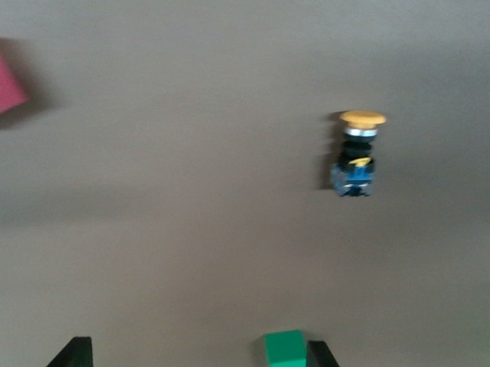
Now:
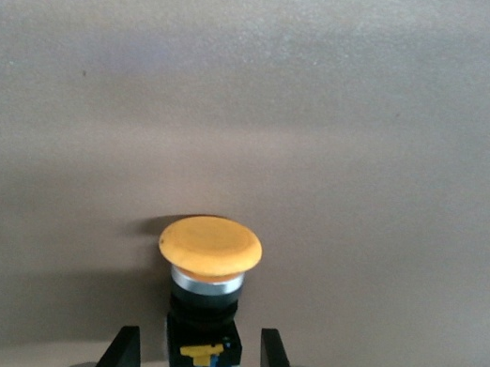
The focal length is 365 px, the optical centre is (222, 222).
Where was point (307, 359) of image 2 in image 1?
[400, 193]
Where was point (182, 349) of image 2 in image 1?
[349, 162]
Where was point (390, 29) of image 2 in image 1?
[439, 23]
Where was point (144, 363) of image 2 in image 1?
[320, 189]
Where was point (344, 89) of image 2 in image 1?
[419, 50]
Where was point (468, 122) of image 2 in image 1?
[481, 60]
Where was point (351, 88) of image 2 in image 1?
[422, 50]
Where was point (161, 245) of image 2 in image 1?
[344, 117]
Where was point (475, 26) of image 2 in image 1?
[480, 17]
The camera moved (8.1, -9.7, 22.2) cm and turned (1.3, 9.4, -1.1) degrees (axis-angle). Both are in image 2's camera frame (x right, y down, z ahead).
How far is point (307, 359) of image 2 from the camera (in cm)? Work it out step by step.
Same point in image 1: (400, 193)
Lens distortion: small
Without the rotation = (400, 193) rotated by (-1.3, -9.4, 1.1) degrees = (331, 206)
Disparity in y = 206 − 359 = -153 px
Pixels from centre = 206 − 222 = -16 px
Depth = (focal length × move down − pixels from centre × move ahead) ÷ disparity = (365 × (-9.7) − (-16) × 22.2) ÷ (-153) = (-3540.5 − (-355.2)) ÷ (-153) = -3185.3 ÷ (-153) = 20.8 cm
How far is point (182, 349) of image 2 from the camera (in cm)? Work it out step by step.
Same point in image 1: (349, 162)
Lens distortion: small
Without the rotation = (349, 162) rotated by (-1.3, -9.4, 1.1) degrees = (286, 175)
Disparity in y = 175 − 349 = -174 px
Pixels from centre = 175 − 222 = -47 px
Depth = (focal length × move down − pixels from centre × move ahead) ÷ disparity = (365 × (-9.7) − (-47) × 22.2) ÷ (-174) = (-3540.5 − (-1043.4)) ÷ (-174) = -2497.1 ÷ (-174) = 14.4 cm
